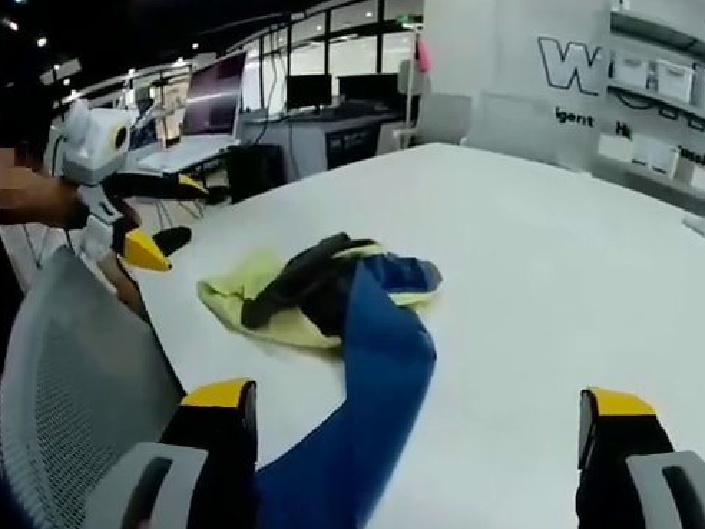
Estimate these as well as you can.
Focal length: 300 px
the garment seen at x=328, y=300 camera range = 11.8 in
the point at x=529, y=7 range from camera = 61.5 in
the point at x=483, y=261 distance from viewpoint = 15.8 in
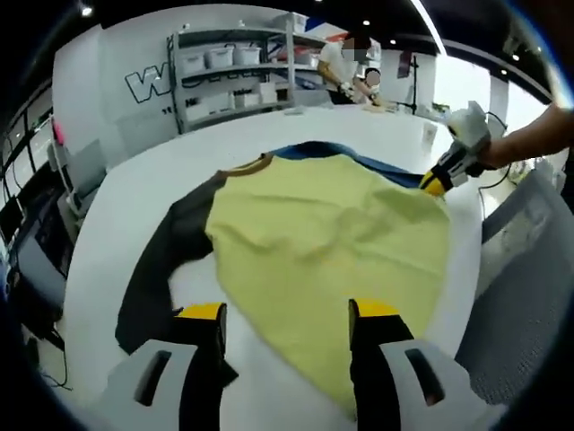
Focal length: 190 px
the shirt seen at x=332, y=242 camera range = 8.5 in
the point at x=270, y=275 range from camera = 7.2 in
the point at x=331, y=122 distance from viewpoint = 30.2 in
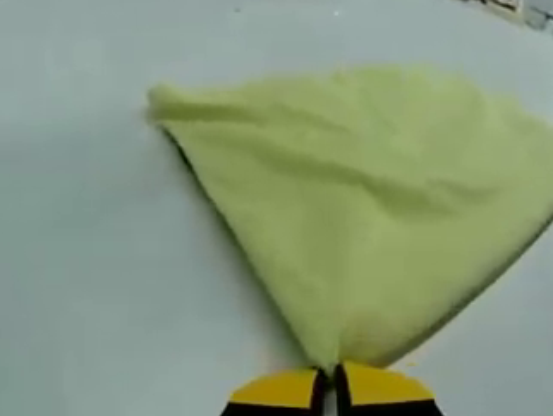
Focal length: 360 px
the point at x=550, y=238 camera range = 7.7 in
the garment seen at x=370, y=193 range from camera = 7.4 in
the white tabletop seen at x=35, y=236 distance from viewpoint = 6.2 in
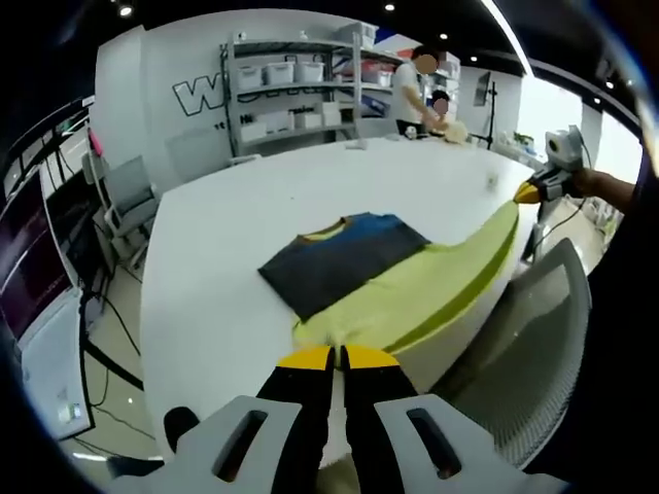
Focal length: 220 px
the point at x=192, y=114 camera range = 70.4 in
the white table seen at x=222, y=221 range from camera = 22.1 in
the point at x=394, y=150 distance from viewpoint = 44.4 in
